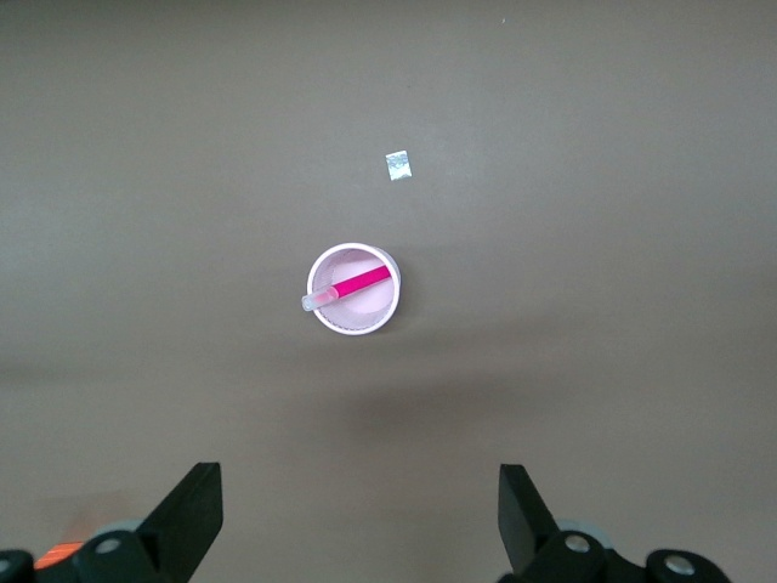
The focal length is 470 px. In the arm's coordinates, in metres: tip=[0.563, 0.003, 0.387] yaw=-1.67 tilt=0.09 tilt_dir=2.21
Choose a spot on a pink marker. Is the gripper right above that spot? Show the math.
Pink marker: pixel (324, 296)
Where the gripper would land: (406, 299)
Offset right in the image ≈ -0.082 m
Offset up in the image ≈ 0.014 m
Image right, in the arm's axes = (cos(yaw), sin(yaw)) = (cos(-1.67), sin(-1.67)) = (-0.099, -0.995)
Image up, in the arm's axes = (-sin(yaw), cos(yaw)) = (0.995, -0.099)
Move = offset right × image right + offset up × image up = -0.082 × (-0.099, -0.995) + 0.014 × (0.995, -0.099) = (0.022, 0.080) m
Target = tip + move = (0.563, 0.003) + (0.022, 0.080) = (0.585, 0.083) m
Distance to move = √(0.022² + 0.080²) = 0.083 m
Lined up (within 0.02 m)? 0.083 ≥ 0.02, so no
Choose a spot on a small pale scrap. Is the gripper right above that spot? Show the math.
Small pale scrap: pixel (397, 160)
Where the gripper would land: (406, 299)
Offset right in the image ≈ -0.007 m
Offset up in the image ≈ 0.157 m
Image right, in the arm's axes = (cos(yaw), sin(yaw)) = (cos(-1.67), sin(-1.67)) = (-0.099, -0.995)
Image up, in the arm's axes = (-sin(yaw), cos(yaw)) = (0.995, -0.099)
Move = offset right × image right + offset up × image up = -0.007 × (-0.099, -0.995) + 0.157 × (0.995, -0.099) = (0.157, -0.009) m
Target = tip + move = (0.563, 0.003) + (0.157, -0.009) = (0.720, -0.006) m
Distance to move = √(0.157² + (-0.009)²) = 0.157 m
Lined up (within 0.02 m)? 0.157 ≥ 0.02, so no
